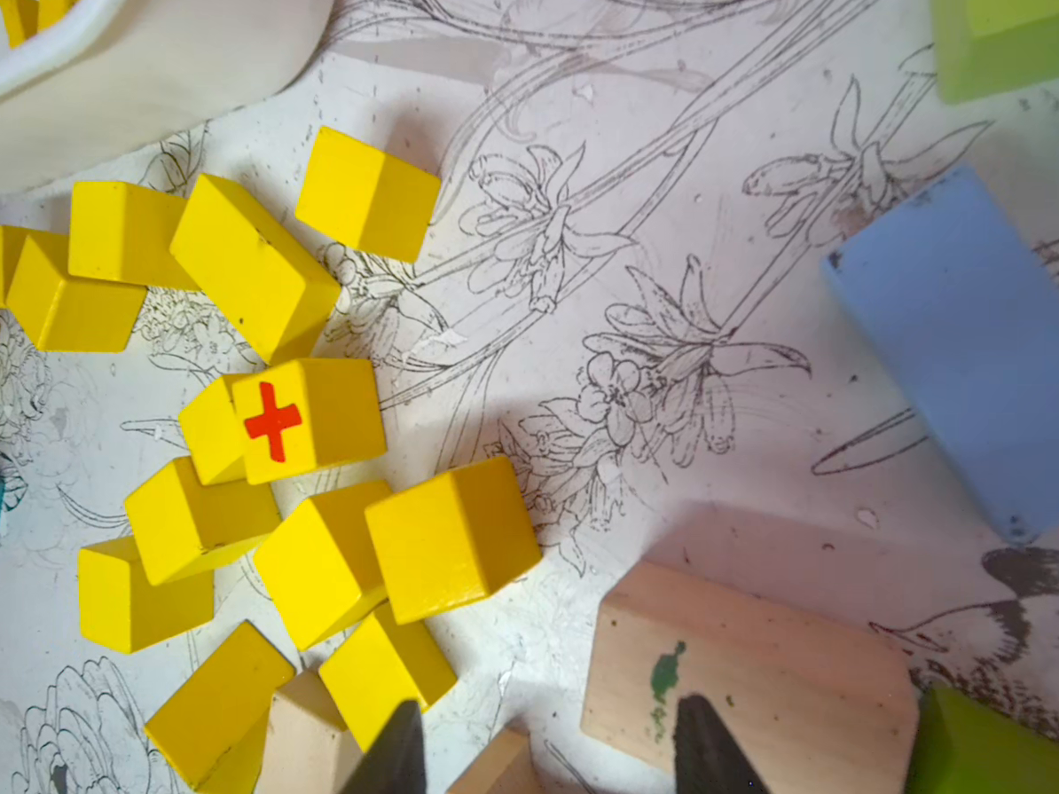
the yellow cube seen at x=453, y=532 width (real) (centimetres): 4.0
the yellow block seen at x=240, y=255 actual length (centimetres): 6.3
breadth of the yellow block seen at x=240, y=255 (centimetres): 3.3
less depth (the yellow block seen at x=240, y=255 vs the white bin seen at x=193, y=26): white bin
